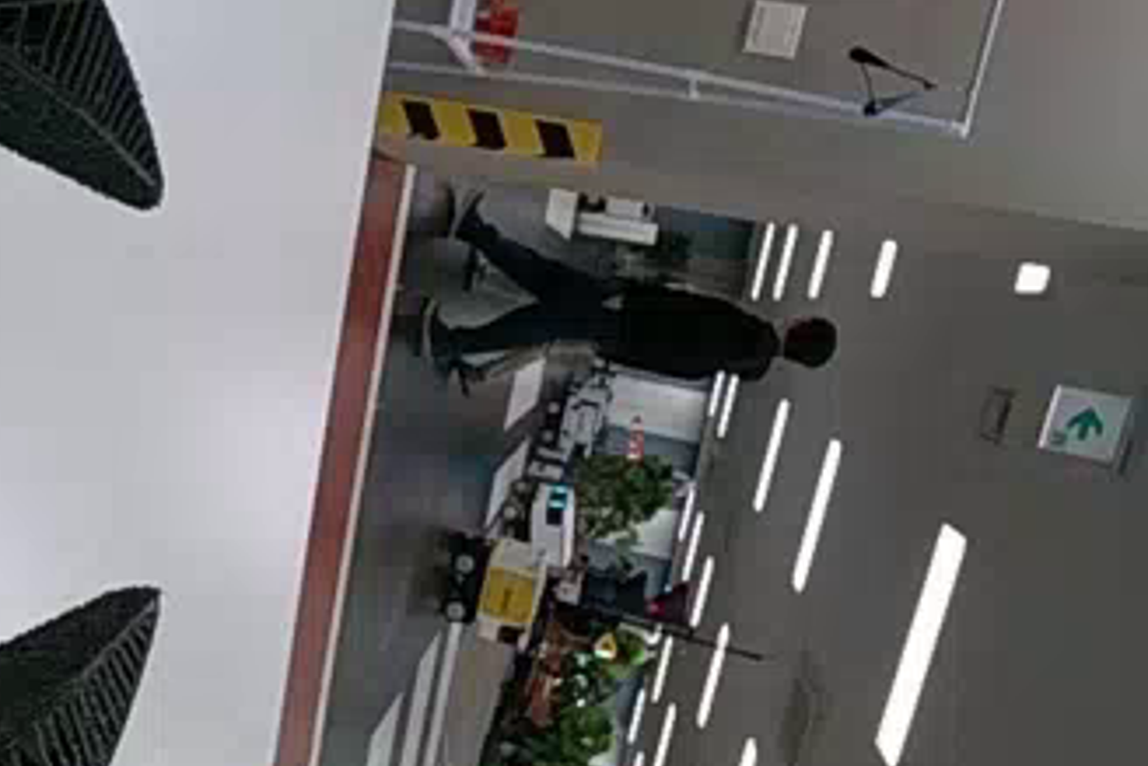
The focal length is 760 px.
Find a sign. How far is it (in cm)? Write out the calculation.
Position in the image: (1086, 421)
Edge pixels: (1079, 457), (1094, 393)
Size in pixels = √((1094 − 1079)² + (457 − 393)²) = 66 px
Real size ≈ 22.5 cm
Distance from the camera = focal length × real size ÷ size in pixels = 760 × 22.5 ÷ 66 = 259.1 cm
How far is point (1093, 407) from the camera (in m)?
2.536
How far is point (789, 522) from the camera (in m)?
7.016
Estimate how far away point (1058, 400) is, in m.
2.563
